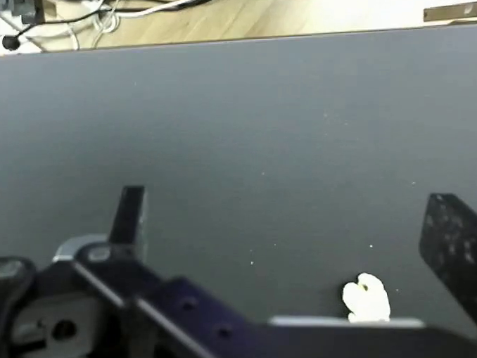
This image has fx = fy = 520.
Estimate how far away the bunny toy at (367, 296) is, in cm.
54.3
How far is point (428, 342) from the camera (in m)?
0.092
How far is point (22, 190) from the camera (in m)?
0.467
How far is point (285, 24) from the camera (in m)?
1.336
